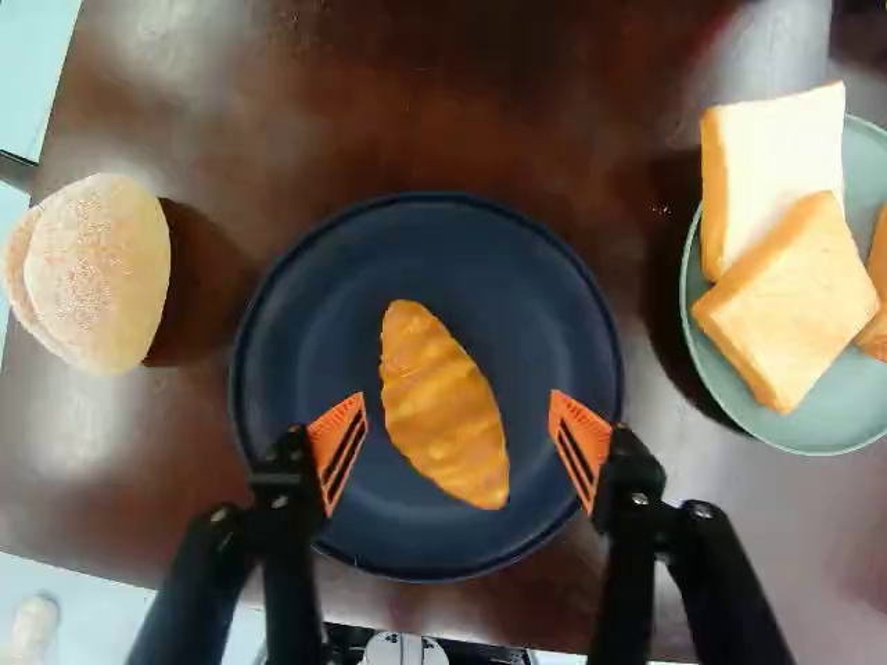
Looking at the picture, would you say the round bun is left or right of the croissant?

left

In the robot's view, is the croissant wider than 4 in? Write 1 for yes and 0 for no.

0

The round bun is fixed in place; which horizontal direction should the dark blue plate seen at (509, 290) be shifted to reach it?

left

is the croissant down or up from the round bun in the photo? one word answer

down

